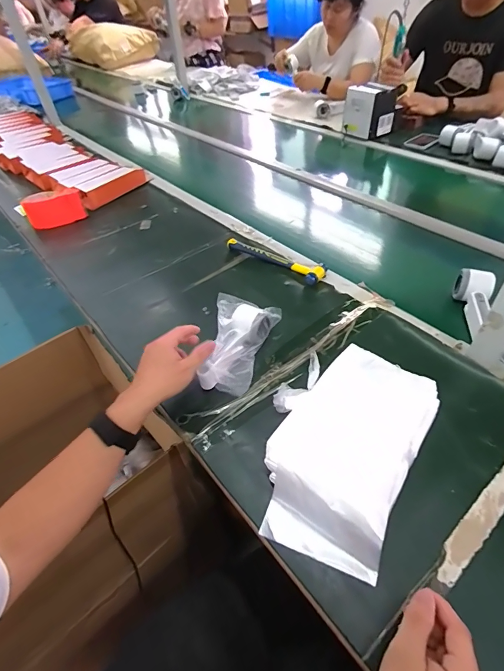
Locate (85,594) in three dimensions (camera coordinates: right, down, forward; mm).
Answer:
(-287, 446, 617)

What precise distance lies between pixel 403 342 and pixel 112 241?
73.2 cm

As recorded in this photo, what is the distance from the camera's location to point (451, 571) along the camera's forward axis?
37.5 centimetres

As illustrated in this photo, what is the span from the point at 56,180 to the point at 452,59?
59.77 inches

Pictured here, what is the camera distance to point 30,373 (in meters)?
0.808

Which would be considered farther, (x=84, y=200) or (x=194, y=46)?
(x=194, y=46)

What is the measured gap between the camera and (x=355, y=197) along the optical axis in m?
1.007

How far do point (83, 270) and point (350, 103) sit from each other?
1.072m

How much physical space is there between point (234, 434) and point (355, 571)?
0.720 feet

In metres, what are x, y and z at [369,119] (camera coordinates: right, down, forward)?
(0.401, -0.734, 1.235)

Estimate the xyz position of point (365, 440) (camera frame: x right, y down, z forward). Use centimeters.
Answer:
(14.5, 13.4, 45.5)

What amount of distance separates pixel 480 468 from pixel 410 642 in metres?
0.236

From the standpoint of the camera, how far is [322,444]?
452 mm

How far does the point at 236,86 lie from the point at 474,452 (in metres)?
1.984

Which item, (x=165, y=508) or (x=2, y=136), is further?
(x=2, y=136)

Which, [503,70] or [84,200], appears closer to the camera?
[84,200]

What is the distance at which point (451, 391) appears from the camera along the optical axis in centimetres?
52.3

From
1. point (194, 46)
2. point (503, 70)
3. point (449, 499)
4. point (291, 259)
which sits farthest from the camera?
point (194, 46)

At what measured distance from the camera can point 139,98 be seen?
2.045 metres

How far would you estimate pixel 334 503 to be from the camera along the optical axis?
0.401 m

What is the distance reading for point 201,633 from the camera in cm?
53.0

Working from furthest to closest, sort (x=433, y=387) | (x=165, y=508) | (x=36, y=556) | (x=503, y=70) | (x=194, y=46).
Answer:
(x=194, y=46)
(x=503, y=70)
(x=165, y=508)
(x=433, y=387)
(x=36, y=556)

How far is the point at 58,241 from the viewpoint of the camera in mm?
939
